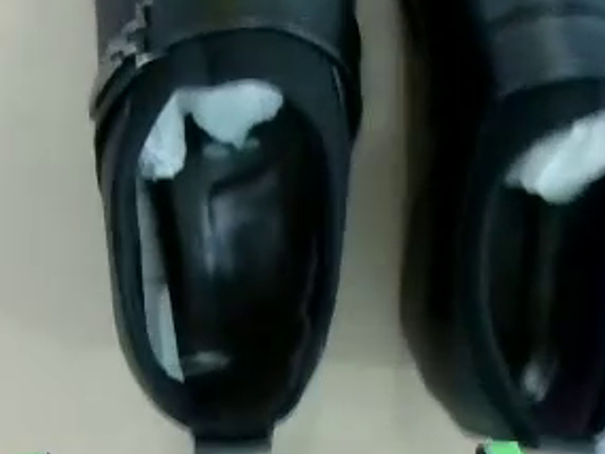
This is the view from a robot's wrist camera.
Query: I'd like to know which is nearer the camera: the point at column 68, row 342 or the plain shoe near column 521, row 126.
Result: The plain shoe near column 521, row 126.
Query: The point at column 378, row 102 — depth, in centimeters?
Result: 29.4 centimetres.
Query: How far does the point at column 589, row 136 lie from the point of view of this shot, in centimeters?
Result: 22.5 centimetres.
